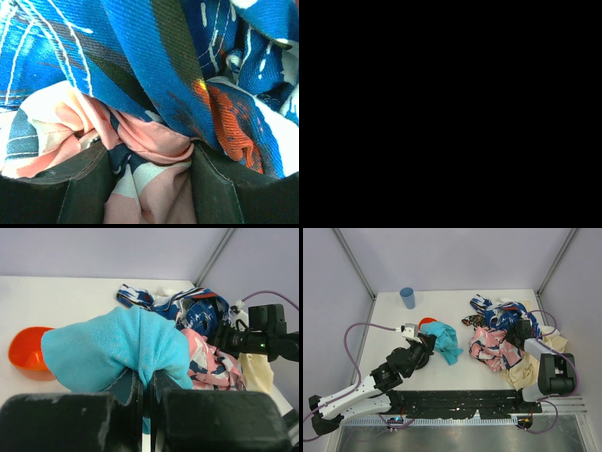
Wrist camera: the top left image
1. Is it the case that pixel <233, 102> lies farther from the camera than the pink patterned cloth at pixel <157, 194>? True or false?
False.
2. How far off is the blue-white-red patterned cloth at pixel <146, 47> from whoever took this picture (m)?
I'd say 0.062 m.
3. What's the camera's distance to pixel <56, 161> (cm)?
Somewhere near 11.1 cm.
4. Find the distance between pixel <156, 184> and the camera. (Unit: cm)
That's 10.6 cm.
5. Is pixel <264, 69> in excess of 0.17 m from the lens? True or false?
False.
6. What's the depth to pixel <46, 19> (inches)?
2.9 in from the camera.
